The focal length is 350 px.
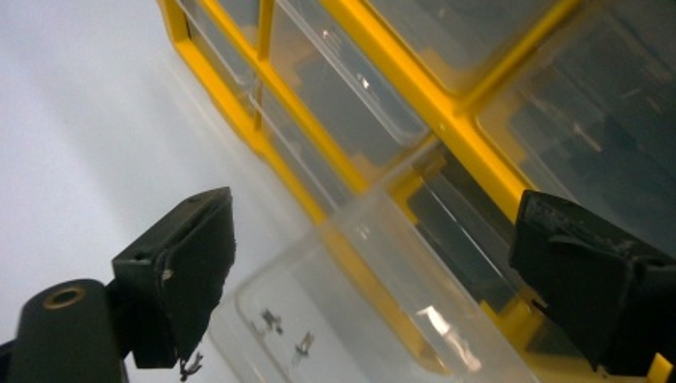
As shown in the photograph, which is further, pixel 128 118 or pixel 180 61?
pixel 180 61

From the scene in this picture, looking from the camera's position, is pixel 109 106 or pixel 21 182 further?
pixel 109 106

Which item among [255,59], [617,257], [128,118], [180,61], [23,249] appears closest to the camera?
[617,257]

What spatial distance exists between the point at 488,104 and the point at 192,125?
291mm

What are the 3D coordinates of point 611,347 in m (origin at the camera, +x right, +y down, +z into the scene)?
(0.053, 0.030, 0.066)

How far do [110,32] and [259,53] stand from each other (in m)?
0.228

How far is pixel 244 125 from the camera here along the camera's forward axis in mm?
323

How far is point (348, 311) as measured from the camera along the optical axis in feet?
1.016

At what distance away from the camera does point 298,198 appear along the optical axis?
314 millimetres

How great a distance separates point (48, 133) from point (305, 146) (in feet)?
0.791

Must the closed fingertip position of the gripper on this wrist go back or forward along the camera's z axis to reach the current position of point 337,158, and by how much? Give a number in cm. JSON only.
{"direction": "forward", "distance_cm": 11.3}

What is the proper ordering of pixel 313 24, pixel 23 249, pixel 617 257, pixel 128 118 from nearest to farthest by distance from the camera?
pixel 617 257 → pixel 313 24 → pixel 23 249 → pixel 128 118

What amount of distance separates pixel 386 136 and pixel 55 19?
37.2 cm

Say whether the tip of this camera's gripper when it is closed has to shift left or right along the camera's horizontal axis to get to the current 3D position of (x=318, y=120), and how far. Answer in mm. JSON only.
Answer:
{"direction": "left", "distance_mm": 21}

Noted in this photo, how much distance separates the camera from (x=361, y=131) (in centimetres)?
19.8

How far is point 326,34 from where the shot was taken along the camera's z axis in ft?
0.516

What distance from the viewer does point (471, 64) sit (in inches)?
4.79

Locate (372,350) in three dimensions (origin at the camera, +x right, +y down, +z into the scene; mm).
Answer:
(31, 139, 303)

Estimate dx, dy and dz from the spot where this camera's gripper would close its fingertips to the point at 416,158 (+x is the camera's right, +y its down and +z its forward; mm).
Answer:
(24, -20, 31)

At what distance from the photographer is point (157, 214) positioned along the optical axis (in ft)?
0.986

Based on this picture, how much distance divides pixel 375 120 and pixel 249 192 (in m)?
0.182

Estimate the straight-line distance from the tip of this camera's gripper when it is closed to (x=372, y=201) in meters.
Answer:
0.022

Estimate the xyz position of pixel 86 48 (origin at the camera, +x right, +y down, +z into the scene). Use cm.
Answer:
(-24.7, -14.0, 33.8)

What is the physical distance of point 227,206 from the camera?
0.091 metres

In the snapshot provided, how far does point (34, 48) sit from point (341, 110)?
1.075 ft

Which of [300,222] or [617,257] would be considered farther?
[300,222]

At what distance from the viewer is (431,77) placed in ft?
0.444
